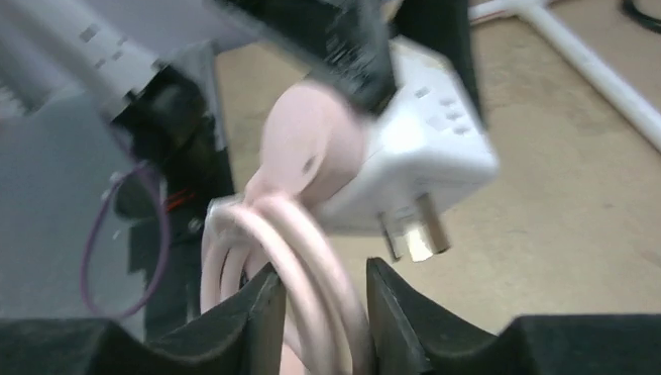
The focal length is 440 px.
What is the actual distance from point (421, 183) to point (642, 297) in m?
0.355

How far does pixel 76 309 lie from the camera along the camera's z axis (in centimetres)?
46.9

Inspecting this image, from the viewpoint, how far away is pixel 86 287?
482 mm

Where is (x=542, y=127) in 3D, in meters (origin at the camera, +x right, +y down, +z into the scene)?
(0.248, -0.070, 0.507)

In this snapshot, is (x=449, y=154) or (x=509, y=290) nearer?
(x=449, y=154)

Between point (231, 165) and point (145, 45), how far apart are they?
303mm

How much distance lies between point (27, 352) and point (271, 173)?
0.113 meters

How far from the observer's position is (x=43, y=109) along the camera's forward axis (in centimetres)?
69.6

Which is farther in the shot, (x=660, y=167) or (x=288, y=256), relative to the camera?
(x=660, y=167)

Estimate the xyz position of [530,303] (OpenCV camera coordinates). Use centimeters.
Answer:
(18.1, 10.5, 39.6)

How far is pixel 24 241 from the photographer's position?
1.767ft

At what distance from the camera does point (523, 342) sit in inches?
1.30

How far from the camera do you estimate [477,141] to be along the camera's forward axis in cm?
15.3

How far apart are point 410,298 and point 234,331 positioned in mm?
38

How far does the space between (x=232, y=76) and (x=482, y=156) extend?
576 millimetres

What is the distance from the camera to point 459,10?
184 mm

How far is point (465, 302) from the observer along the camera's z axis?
40.8 centimetres

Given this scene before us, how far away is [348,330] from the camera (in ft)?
0.377

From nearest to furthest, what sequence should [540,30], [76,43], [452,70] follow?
[452,70] < [76,43] < [540,30]

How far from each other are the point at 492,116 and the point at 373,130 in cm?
44.5

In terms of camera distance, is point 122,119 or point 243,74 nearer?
point 122,119

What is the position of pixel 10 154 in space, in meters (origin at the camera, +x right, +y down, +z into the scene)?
(-0.473, -0.049, 0.642)

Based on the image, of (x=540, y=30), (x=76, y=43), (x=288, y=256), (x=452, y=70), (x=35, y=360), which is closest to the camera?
(x=35, y=360)
